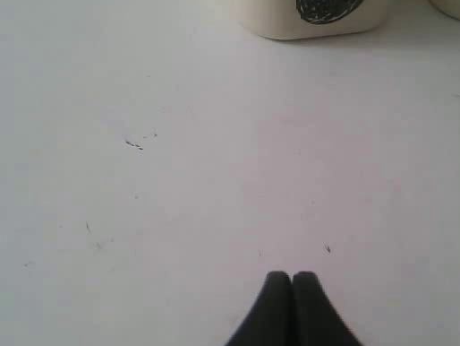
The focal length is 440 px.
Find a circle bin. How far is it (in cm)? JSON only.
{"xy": [269, 12], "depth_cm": 37.4}
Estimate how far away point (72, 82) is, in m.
0.34
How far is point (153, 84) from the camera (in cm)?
34.4
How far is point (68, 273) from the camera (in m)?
0.23
